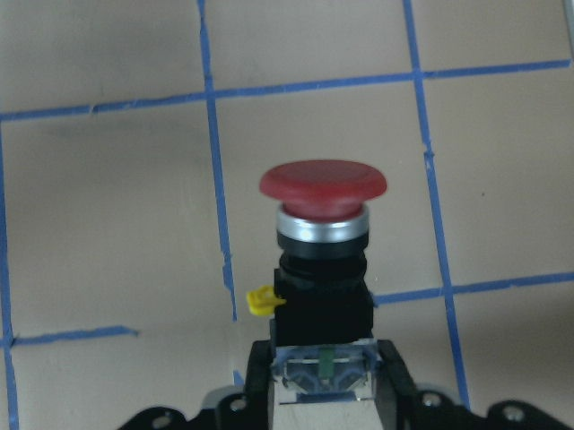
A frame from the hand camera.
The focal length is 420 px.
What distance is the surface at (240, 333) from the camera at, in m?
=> 0.452 meters
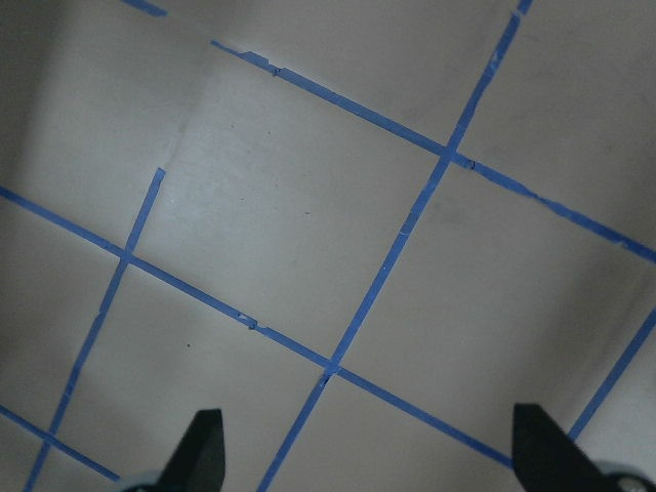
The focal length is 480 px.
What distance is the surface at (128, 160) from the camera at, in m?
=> 0.483 meters
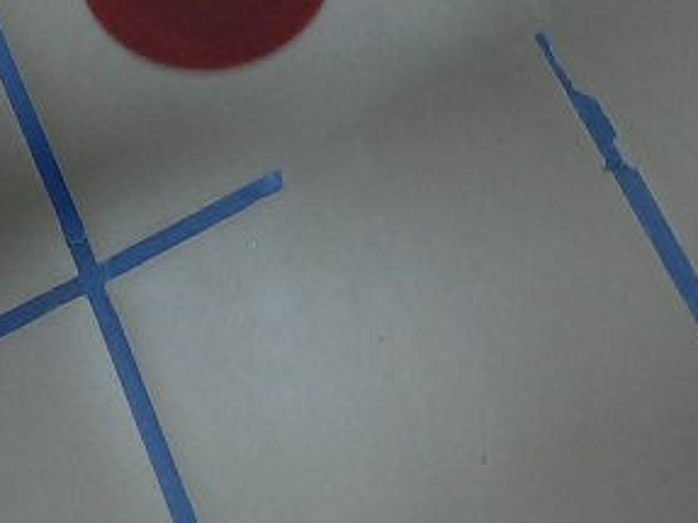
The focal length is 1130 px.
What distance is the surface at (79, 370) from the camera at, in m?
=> 0.525 meters
